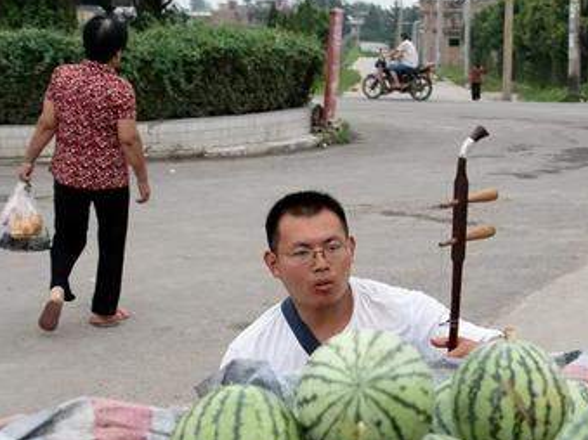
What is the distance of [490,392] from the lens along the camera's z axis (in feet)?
7.98

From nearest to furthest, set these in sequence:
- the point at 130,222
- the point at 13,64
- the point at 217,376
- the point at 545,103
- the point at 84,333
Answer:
the point at 217,376 → the point at 84,333 → the point at 130,222 → the point at 13,64 → the point at 545,103

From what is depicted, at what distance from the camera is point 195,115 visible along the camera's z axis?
1817 cm

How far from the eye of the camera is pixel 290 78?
20007 millimetres

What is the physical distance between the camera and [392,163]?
1730 cm

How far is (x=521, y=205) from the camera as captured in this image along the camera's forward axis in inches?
528

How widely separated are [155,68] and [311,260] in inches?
547

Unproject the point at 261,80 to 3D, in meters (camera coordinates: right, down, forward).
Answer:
(-0.51, -2.16, 19.10)

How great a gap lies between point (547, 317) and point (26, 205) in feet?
11.8

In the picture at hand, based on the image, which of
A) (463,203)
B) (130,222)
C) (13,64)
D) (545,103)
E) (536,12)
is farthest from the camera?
(536,12)

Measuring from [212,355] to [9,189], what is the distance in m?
7.68

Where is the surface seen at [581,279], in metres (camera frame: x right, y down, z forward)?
(2.20, 0.46, 9.30)

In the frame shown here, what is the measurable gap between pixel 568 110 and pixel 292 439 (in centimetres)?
2775

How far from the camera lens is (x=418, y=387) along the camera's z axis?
2.41m

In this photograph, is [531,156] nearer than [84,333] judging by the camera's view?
No

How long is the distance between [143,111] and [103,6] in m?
9.42

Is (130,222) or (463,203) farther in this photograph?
(130,222)

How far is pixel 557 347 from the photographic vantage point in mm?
7352

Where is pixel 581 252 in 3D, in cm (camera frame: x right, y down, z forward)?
(252, 28, 1068)

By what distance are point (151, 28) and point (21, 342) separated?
1172 centimetres

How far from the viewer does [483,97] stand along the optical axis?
140 ft

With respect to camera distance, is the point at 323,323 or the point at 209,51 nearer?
the point at 323,323

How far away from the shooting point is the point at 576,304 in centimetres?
852
